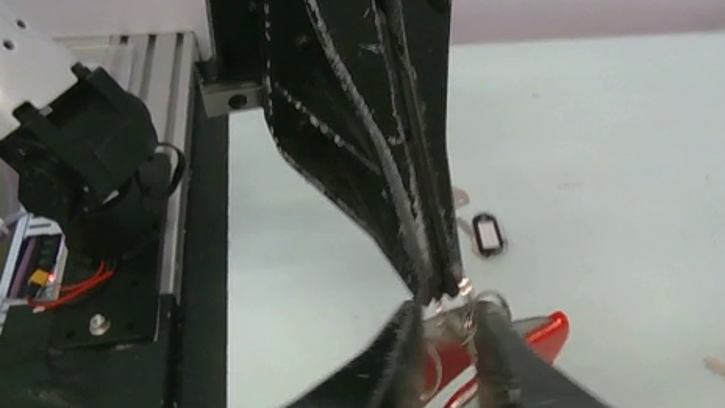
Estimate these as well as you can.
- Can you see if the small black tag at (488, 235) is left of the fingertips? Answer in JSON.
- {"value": false}
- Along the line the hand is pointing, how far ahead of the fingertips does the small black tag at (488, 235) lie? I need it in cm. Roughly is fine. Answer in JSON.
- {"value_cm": 26}
